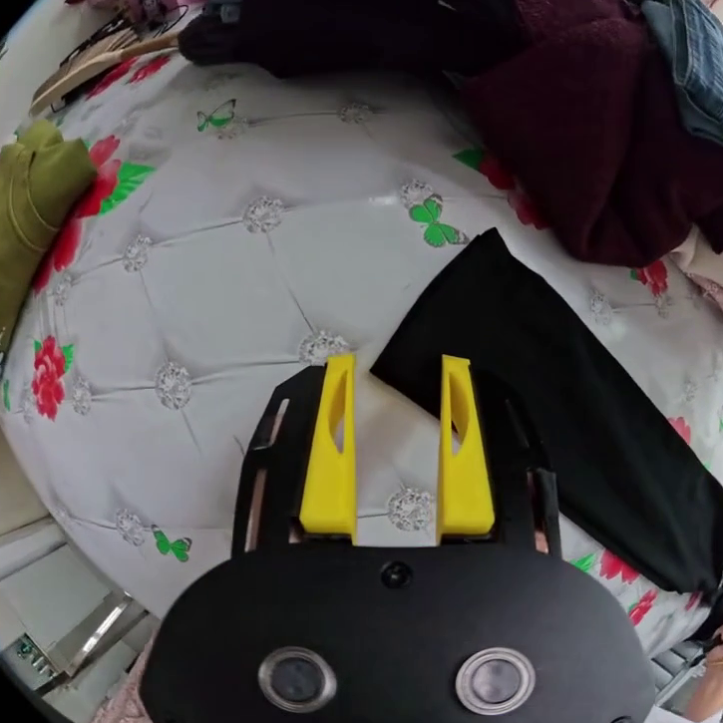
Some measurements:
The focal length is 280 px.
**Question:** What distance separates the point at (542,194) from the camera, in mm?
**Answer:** 176 mm.

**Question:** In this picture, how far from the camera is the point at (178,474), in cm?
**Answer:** Approximately 17.9 cm.

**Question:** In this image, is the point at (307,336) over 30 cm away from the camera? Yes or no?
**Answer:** no

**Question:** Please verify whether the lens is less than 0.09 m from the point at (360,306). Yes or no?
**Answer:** no

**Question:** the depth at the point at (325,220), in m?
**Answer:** It's roughly 0.193 m from the lens.

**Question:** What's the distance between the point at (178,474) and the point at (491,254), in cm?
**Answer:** About 29.0 cm.

